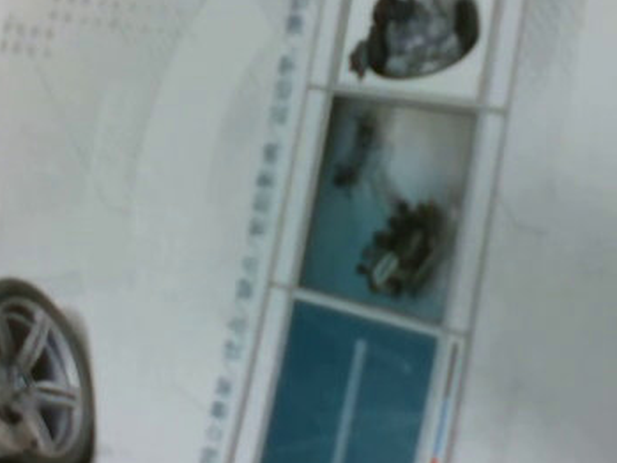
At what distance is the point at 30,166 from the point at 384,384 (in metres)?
0.07

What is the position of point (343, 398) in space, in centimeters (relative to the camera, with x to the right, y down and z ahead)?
(0.4, 1.9, 12.3)

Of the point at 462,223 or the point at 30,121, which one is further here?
the point at 30,121

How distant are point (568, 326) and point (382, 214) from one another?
0.03 m

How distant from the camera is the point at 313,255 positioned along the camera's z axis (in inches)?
5.00

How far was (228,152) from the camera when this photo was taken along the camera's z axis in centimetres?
13.5

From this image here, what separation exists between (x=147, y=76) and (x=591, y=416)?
0.07m

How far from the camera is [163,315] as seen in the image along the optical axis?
0.14 meters

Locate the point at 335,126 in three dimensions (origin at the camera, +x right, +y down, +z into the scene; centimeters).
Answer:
(0.3, -1.2, 12.7)

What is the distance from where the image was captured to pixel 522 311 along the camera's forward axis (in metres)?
0.11

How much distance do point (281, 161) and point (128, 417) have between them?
4.0cm

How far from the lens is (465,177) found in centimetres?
11.8

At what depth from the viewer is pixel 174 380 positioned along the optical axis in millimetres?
136

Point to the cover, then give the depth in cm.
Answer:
(170, 228), 13.9 cm

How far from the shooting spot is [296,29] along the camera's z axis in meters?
0.13

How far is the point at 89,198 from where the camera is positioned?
14.8cm
